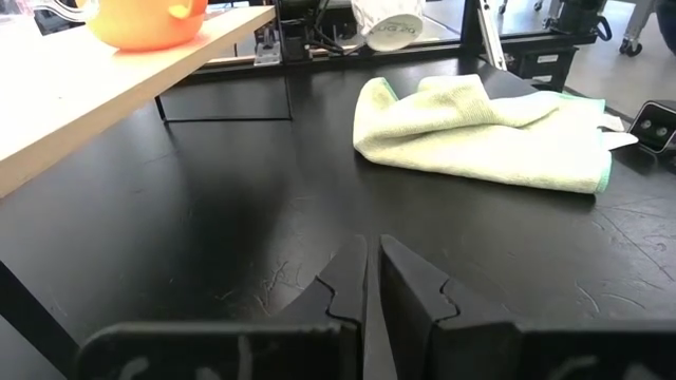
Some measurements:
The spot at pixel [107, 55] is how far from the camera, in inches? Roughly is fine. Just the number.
10

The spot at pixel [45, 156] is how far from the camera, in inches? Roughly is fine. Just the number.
6

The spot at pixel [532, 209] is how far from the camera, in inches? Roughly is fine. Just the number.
12

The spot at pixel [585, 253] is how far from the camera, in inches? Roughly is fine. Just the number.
10

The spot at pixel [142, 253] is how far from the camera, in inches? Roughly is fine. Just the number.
11

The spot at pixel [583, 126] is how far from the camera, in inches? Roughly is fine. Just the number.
16

